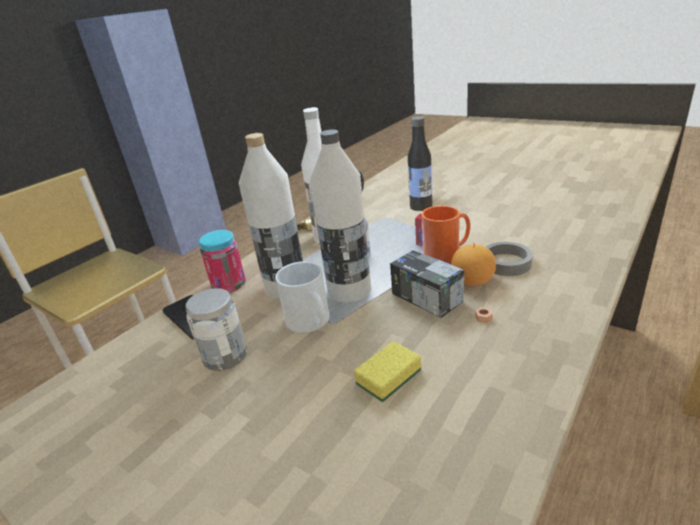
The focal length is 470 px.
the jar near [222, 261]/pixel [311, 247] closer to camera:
The jar near [222, 261].
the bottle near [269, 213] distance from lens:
0.84 meters.
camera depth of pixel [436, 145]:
1.68 meters.
